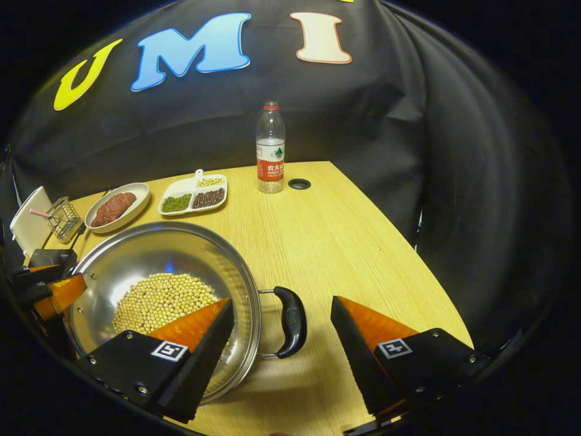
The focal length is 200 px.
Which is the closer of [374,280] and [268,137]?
[374,280]

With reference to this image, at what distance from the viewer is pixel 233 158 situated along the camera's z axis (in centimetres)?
53.0

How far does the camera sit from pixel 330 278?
24.9cm

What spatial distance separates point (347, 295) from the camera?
0.227 m

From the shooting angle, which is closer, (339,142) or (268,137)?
(268,137)

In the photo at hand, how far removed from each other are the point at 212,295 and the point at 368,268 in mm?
220

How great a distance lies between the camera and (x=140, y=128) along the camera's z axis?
378mm

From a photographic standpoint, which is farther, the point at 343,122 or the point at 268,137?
the point at 343,122

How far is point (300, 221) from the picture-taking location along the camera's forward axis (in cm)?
35.0

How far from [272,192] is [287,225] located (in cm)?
12.2

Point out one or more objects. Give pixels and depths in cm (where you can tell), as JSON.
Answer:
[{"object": "water bottle", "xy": [271, 148]}, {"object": "steel pot", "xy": [157, 258], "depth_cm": 23.0}]

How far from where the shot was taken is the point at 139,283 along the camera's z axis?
0.206 m

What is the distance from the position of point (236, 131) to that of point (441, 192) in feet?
2.160

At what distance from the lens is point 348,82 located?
0.408 metres

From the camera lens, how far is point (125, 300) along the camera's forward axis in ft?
0.580

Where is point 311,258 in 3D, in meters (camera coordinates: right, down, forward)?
(0.032, 0.068, 0.279)

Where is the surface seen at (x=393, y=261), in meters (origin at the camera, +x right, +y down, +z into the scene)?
(0.165, 0.078, 0.272)

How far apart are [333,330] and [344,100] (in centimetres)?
60.5
